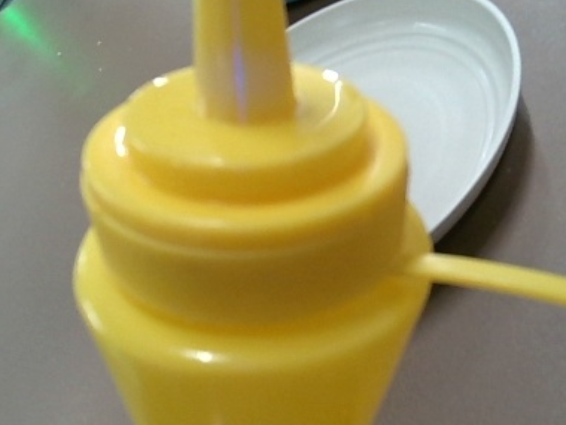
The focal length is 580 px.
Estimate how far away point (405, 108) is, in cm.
28.0
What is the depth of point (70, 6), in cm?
68.5
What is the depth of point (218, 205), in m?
0.066
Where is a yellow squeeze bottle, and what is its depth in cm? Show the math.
Pixel: (249, 306)
Endpoints: (95, 338), (403, 195)
Size in the image = √((403 - 95)² + (338 - 195)²) = 340 px
Actual size ≈ 4.4 cm
Depth = focal length · actual size / size in the image = 580 · 4.4 / 340 = 7.5 cm
